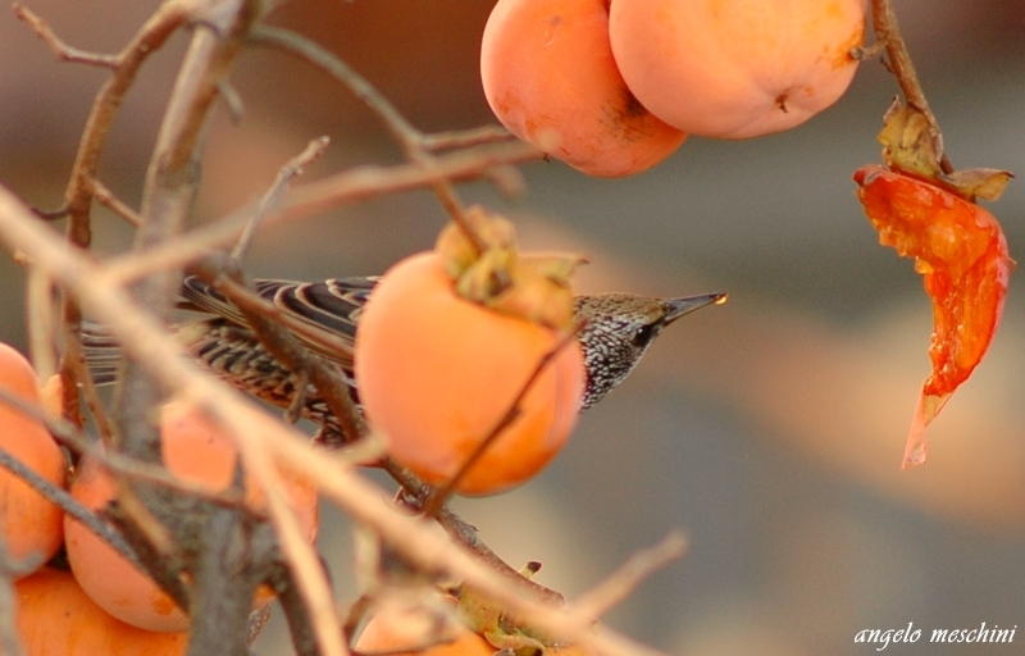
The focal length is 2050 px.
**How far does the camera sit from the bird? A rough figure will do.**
615 millimeters.

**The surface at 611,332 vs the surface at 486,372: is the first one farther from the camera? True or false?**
True.

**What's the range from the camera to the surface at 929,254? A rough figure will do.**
347 millimeters.

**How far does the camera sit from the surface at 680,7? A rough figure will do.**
326 millimeters.

